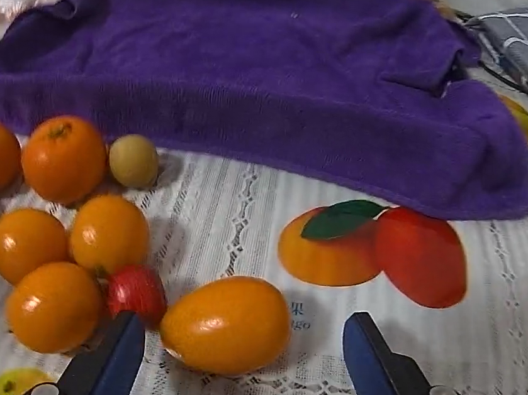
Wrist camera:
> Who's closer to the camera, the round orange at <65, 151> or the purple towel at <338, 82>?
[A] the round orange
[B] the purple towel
A
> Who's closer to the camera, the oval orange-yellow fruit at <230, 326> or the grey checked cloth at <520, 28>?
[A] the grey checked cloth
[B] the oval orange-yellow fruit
B
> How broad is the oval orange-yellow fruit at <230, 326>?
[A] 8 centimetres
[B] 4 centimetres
B
